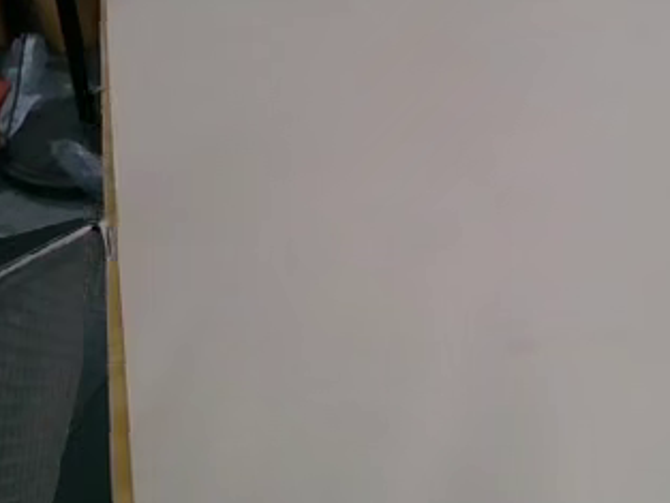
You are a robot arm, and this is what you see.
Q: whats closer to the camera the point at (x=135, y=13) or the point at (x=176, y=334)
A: the point at (x=176, y=334)
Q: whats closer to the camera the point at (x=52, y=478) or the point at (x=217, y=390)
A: the point at (x=52, y=478)
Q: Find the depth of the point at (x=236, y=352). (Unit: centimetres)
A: about 23.9 centimeters
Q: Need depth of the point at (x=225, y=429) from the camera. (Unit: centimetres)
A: about 21.6 centimeters
